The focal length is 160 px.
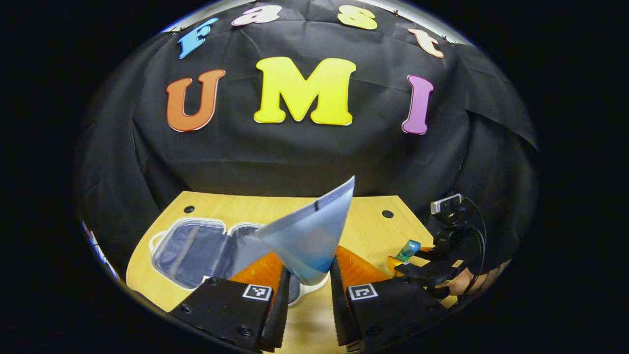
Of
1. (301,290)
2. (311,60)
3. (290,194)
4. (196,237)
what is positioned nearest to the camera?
(301,290)

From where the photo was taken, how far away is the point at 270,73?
15.51 inches

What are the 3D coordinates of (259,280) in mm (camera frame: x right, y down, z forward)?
(-35, 75, 78)

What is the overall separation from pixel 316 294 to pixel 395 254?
267mm

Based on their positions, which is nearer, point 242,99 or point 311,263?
point 311,263

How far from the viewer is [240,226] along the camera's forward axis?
38.2 centimetres

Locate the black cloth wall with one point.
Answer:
(295,157)

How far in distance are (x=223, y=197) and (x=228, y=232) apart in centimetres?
28.4

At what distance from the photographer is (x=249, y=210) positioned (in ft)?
1.726

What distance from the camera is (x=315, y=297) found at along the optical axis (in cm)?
25.8

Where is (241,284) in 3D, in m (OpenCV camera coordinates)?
(-0.042, 0.069, 0.063)

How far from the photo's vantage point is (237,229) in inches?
14.73

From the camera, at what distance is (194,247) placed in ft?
0.946

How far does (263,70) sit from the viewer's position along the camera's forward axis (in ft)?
1.259

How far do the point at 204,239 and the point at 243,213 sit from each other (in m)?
0.203

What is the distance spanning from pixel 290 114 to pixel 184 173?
55.6 cm

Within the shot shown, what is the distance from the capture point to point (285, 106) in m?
0.454

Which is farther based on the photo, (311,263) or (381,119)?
(381,119)

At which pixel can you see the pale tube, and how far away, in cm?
(314, 236), 7.7 cm
